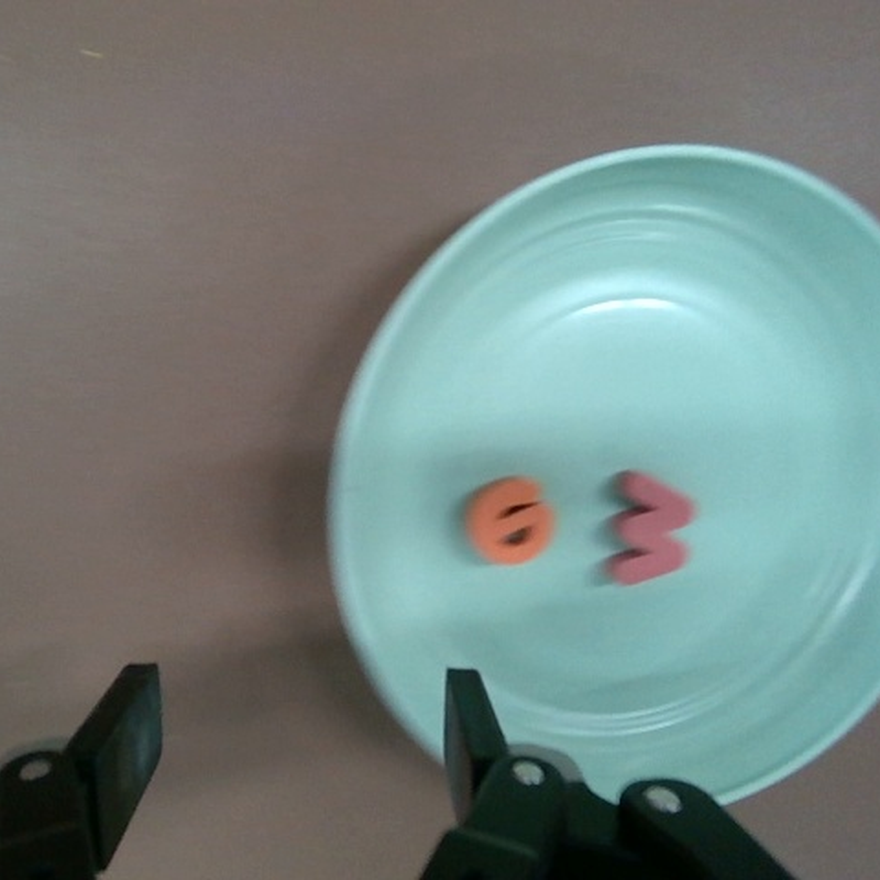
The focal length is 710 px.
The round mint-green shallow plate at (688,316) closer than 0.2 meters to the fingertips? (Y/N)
Y
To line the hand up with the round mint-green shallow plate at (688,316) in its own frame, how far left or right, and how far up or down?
0.117 meters to the right and 0.092 meters up
